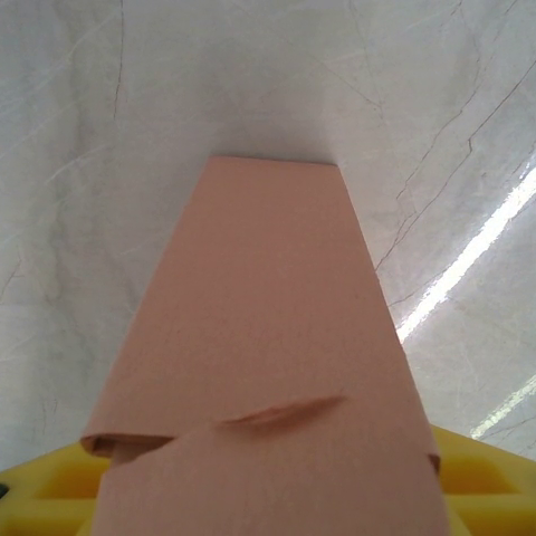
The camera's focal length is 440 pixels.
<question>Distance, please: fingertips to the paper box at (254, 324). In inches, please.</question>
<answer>1.3 in</answer>
